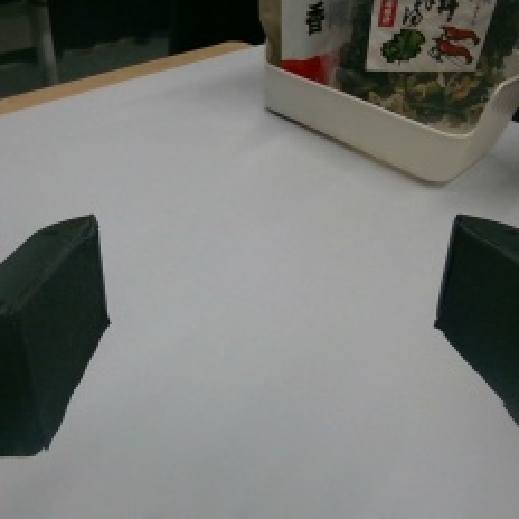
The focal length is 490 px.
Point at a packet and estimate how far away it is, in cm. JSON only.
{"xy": [410, 54], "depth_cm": 42.0}
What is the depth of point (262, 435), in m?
0.233
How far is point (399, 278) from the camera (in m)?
0.330
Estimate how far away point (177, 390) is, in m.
0.246
